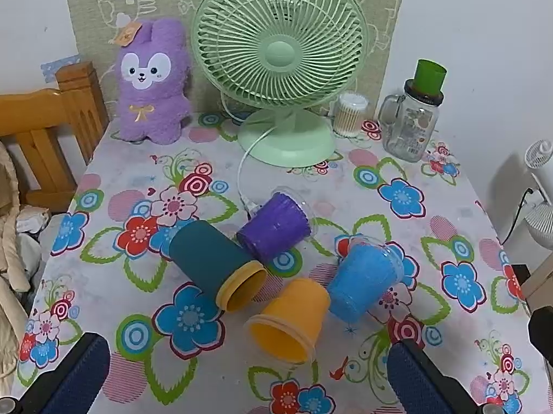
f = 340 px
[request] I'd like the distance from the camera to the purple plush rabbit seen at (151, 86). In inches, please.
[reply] 19.8
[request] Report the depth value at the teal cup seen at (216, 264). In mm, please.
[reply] 361
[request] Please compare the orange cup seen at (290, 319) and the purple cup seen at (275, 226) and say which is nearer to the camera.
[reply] orange cup
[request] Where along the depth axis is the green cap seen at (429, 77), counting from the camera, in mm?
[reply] 443
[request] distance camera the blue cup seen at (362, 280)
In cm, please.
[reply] 34.7
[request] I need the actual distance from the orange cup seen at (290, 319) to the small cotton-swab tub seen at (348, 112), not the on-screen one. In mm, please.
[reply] 429
